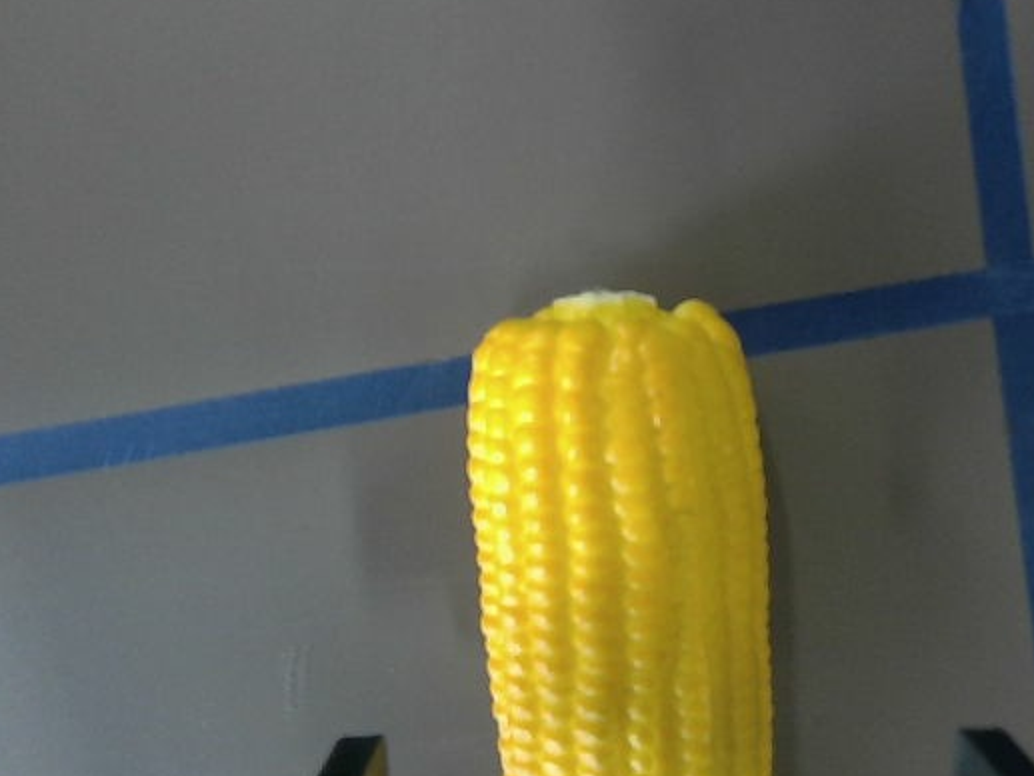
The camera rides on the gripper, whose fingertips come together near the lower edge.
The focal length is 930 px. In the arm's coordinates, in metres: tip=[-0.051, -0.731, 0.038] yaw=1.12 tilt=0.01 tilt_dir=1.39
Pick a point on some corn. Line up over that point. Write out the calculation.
Corn: at (615, 469)
Where the gripper would land: (663, 753)
Gap right in the image ≈ -0.008 m
Gap up in the image ≈ 0.052 m
Image right, in the arm's axes = (cos(yaw), sin(yaw)) = (cos(1.12), sin(1.12)) = (0.436, 0.900)
Image up, in the arm's axes = (-sin(yaw), cos(yaw)) = (-0.900, 0.436)
Move = gap right × image right + gap up × image up = -0.008 × (0.436, 0.900) + 0.052 × (-0.900, 0.436) = (-0.050, 0.015) m
Target = tip + move = (-0.051, -0.731) + (-0.050, 0.015) = (-0.101, -0.716) m
Distance to move = √((-0.050)² + 0.015²) = 0.052 m
Lined up already (within 0.02 m)? 0.052 ≥ 0.02, so no
